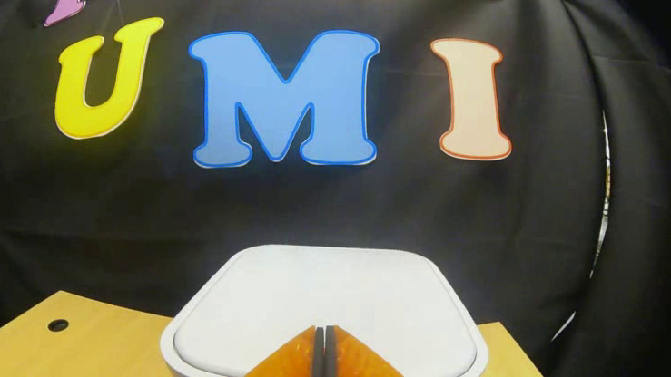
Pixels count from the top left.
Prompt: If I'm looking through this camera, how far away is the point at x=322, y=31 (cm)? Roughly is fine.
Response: Its depth is about 47 centimeters.

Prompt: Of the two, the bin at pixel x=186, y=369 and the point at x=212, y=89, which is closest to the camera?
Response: The bin at pixel x=186, y=369 sits closer.

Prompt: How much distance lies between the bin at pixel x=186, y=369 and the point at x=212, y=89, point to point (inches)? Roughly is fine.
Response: approx 19 inches

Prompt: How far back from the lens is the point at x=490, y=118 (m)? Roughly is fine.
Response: I'd say 0.52 meters.

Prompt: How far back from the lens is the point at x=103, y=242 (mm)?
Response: I'd say 477 millimeters.

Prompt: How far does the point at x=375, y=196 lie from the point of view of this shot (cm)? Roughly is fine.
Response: It's 53 centimeters away.

